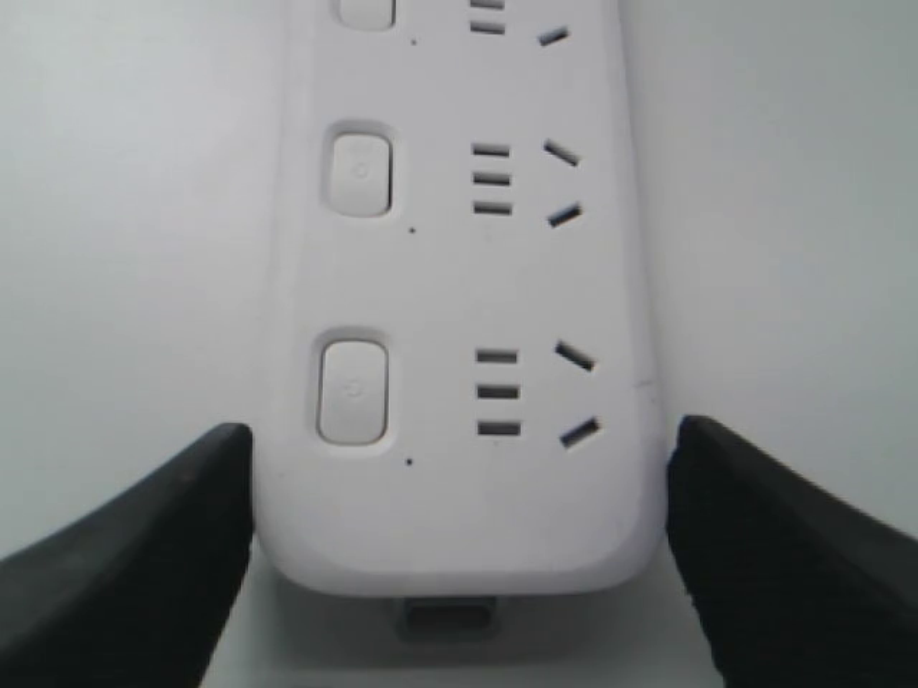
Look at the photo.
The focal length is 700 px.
[request] How far apart are the jaw tips and the power strip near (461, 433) (cm)? Tell me briefly.
[reply] roughly 1.2 cm
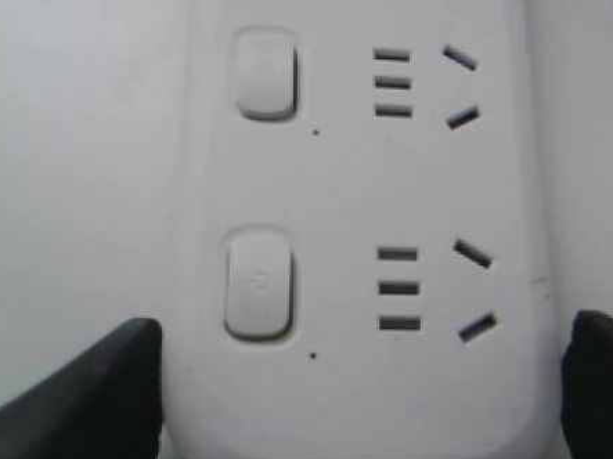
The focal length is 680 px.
[request] How far apart are the jaw tips and the power strip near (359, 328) (cm)? Tell me briefly.
[reply] roughly 1.2 cm
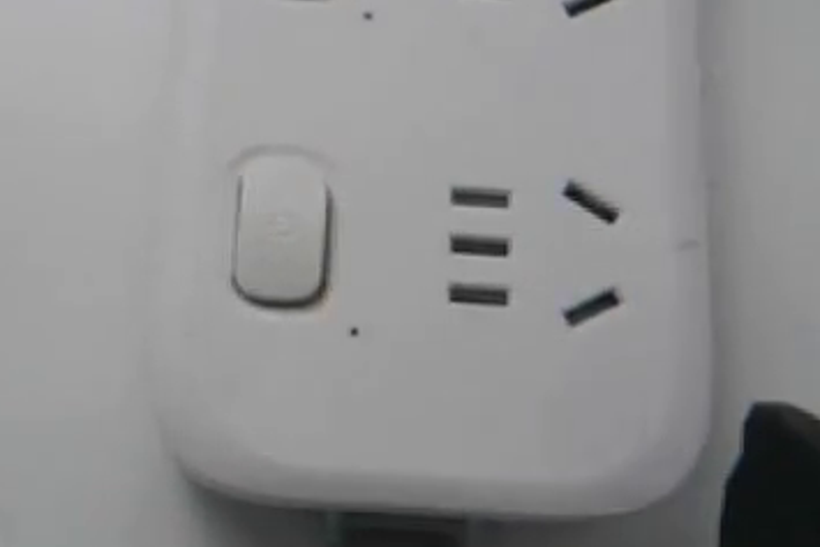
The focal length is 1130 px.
[request] How far apart are the jaw tips and the power strip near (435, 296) (cm)? Tell me briefly.
[reply] roughly 3.3 cm
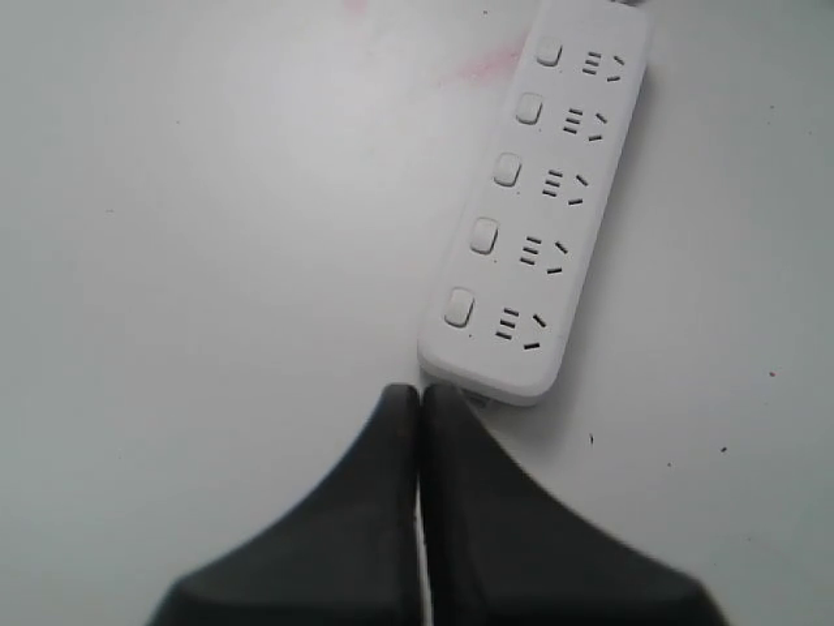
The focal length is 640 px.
[request] How far apart are the jaw tips and the power strip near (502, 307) (cm)? Tell me briefly.
[reply] roughly 20.4 cm
